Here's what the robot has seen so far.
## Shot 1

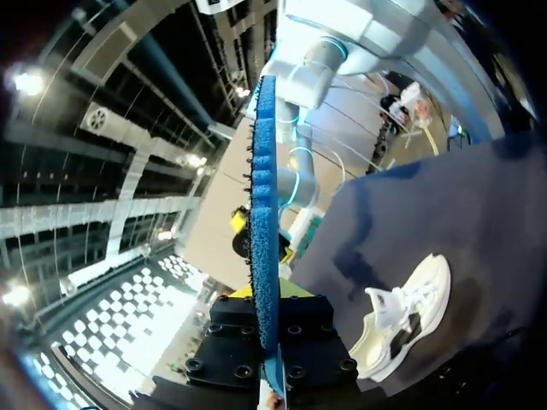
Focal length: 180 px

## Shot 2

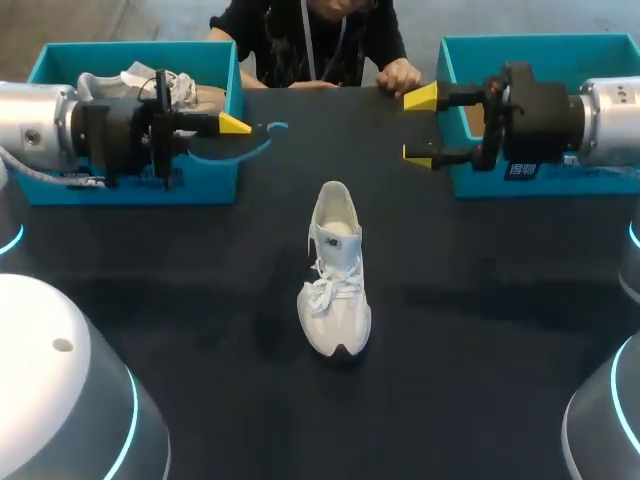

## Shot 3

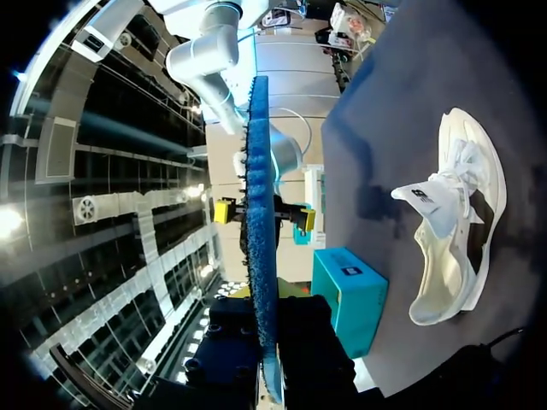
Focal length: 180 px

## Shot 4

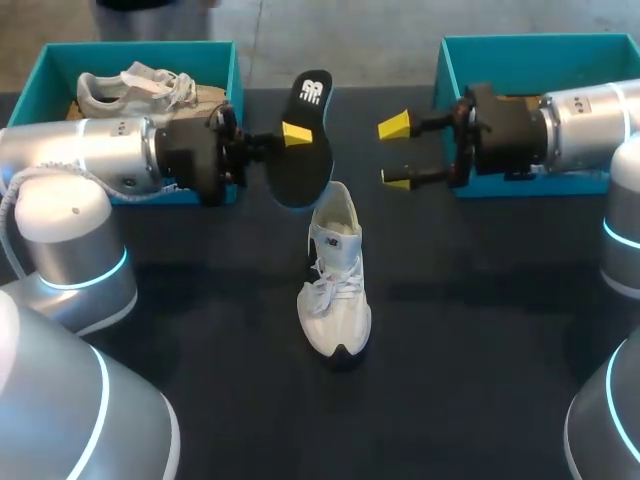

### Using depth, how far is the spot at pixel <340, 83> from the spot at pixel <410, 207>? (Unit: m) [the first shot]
2.62 m

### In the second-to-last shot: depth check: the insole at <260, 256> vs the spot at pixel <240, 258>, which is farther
the spot at pixel <240, 258>

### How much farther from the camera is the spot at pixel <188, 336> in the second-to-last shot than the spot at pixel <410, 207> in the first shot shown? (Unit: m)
4.86 m

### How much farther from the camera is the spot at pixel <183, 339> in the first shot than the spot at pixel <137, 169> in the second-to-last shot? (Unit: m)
0.86 m

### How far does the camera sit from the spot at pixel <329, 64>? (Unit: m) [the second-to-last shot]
1.92 m

